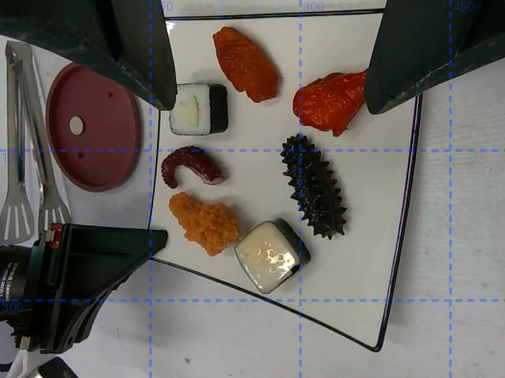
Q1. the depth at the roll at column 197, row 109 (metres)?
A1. 0.292 meters

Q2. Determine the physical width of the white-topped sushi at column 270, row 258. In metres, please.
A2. 0.046 meters

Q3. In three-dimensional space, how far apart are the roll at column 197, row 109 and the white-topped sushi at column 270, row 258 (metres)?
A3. 0.125 meters

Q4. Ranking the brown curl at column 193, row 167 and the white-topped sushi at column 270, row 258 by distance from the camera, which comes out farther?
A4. the brown curl

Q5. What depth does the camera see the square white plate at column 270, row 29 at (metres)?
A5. 0.288 meters

